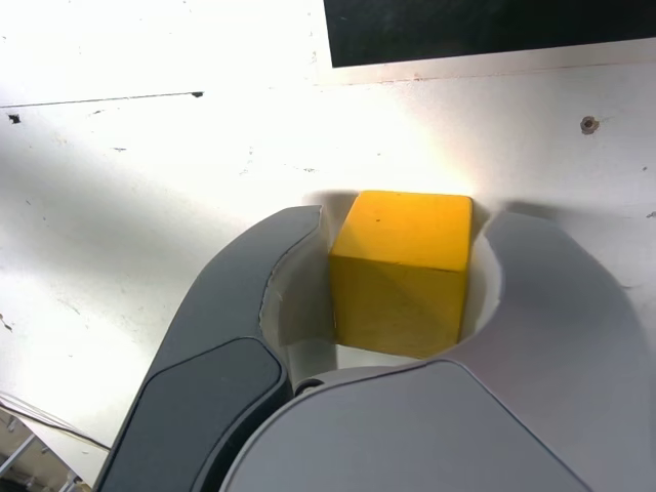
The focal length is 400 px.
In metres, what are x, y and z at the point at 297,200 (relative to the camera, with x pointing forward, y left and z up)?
(0.158, 0.011, 0.018)

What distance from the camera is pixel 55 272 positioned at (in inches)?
9.90

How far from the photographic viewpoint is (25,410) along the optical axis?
1.515 feet

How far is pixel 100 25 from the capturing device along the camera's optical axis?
140mm

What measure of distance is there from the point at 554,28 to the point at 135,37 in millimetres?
131

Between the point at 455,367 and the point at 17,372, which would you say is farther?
the point at 17,372

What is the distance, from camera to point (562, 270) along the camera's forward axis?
0.270ft

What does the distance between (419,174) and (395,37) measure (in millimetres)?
44

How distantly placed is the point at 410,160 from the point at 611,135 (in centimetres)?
5.7

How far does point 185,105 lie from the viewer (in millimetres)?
148

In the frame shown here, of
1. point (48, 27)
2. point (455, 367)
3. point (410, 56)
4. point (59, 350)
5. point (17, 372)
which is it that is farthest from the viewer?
point (17, 372)

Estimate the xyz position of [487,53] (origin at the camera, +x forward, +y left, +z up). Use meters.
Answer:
(0.108, -0.044, 0.053)

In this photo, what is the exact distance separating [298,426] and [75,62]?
0.16 meters

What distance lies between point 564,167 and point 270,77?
0.10 meters

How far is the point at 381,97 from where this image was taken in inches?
4.90

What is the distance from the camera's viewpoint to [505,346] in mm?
67

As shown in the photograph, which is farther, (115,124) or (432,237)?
(115,124)

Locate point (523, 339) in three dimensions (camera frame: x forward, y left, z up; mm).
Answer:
(68, -34, -16)

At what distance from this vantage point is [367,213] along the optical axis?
131 mm

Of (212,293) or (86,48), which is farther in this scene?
(86,48)

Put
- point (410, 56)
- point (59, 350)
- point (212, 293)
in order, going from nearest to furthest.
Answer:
point (212, 293) < point (410, 56) < point (59, 350)

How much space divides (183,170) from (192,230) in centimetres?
3.2

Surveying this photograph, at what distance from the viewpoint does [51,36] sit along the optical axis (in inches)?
5.86
